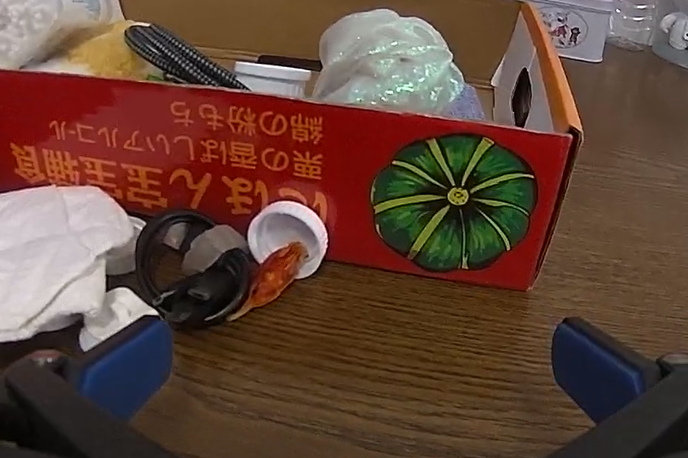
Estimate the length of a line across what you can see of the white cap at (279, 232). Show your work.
True size ≈ 3.1 cm
Edge pixels: (251, 221), (326, 251)
Size in the image = √((326 − 251)² + (251 − 221)²) = 81 px
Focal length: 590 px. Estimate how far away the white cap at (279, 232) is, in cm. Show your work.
Depth = focal length × true size / size in the image = 590 × 3.1 / 81 = 22.6 cm
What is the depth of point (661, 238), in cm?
26.6
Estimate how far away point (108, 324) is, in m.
0.177
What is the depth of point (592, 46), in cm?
51.6
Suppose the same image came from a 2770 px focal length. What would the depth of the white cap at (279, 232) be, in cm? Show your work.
Depth = focal length × true size / size in the image = 2770 × 3.1 / 81 = 106.0 cm
